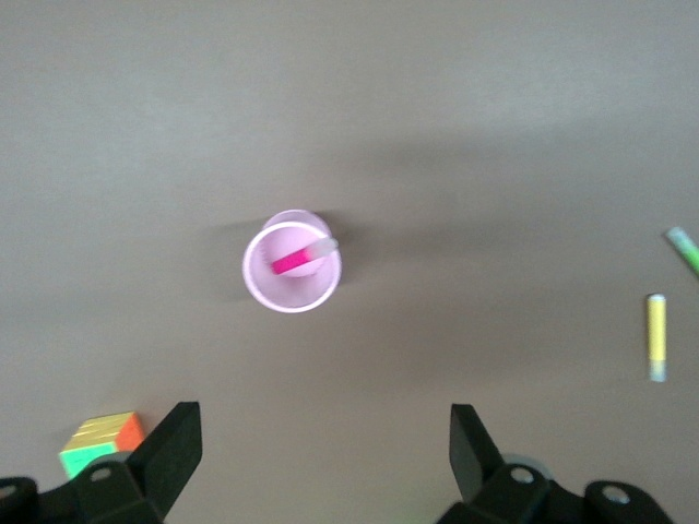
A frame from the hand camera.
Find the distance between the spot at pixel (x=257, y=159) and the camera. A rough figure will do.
Around 461 millimeters
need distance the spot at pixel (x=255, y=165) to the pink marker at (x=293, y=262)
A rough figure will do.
Around 117 millimeters
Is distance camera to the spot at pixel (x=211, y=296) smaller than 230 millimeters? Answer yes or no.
No
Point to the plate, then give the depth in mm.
There isn't a plate in this view.
